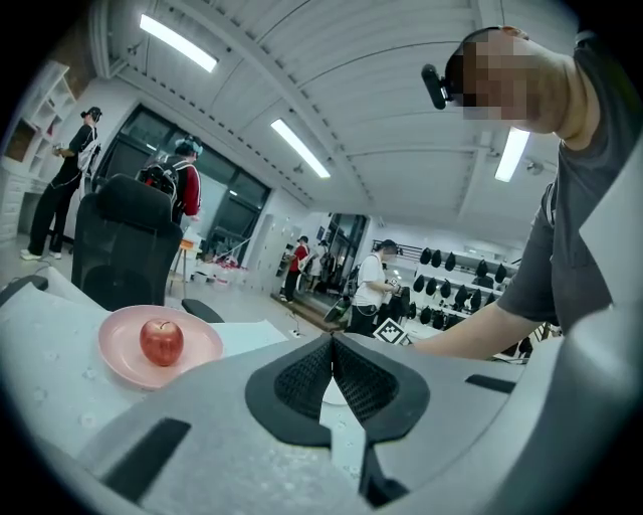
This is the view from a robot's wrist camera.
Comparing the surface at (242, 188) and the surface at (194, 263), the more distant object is the surface at (242, 188).
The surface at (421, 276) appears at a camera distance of two hundred five centimetres.
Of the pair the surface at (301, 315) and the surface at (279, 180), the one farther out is the surface at (279, 180).
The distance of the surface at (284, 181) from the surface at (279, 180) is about fifteen centimetres.
